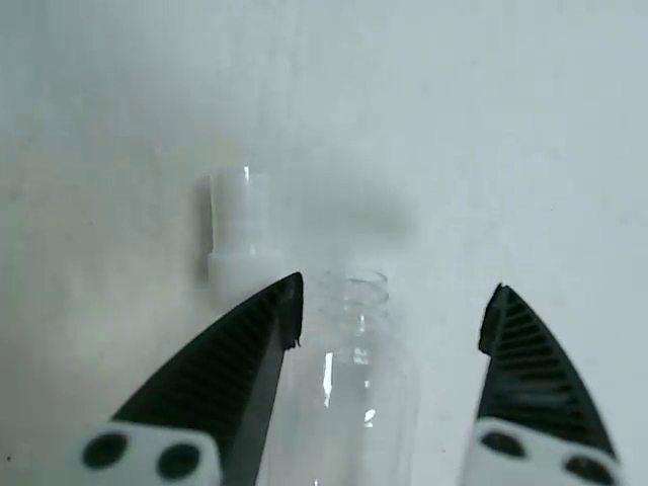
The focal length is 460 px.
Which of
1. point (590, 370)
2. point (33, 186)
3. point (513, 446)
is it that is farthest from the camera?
point (590, 370)

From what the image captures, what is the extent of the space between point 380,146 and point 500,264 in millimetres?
64

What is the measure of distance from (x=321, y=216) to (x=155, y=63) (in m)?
0.075

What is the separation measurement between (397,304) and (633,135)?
10.9 cm

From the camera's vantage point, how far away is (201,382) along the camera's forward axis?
9.7 centimetres

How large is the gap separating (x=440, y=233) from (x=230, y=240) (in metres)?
0.076

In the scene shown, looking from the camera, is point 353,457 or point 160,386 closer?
point 160,386

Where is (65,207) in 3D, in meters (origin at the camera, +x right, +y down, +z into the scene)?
(-0.089, -0.012, 0.153)

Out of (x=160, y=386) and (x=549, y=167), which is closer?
(x=160, y=386)

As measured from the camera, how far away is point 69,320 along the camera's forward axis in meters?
0.157

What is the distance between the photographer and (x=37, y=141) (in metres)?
0.150

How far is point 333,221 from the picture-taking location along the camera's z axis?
6.49 inches

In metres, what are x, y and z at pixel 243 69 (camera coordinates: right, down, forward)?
(-0.030, -0.060, 0.157)

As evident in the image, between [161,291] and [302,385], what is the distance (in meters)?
0.062

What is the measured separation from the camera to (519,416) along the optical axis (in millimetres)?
85

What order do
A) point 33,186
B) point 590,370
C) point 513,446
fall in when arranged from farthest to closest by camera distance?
point 590,370 > point 33,186 > point 513,446

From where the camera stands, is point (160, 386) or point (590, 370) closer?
point (160, 386)

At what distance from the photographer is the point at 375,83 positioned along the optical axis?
16.1cm

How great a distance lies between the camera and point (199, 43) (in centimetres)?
15.5

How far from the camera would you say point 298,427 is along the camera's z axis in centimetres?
16.8

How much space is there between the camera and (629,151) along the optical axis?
0.565 feet

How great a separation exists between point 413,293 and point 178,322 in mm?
86

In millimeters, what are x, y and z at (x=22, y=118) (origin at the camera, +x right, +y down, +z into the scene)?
(-100, -41, 149)
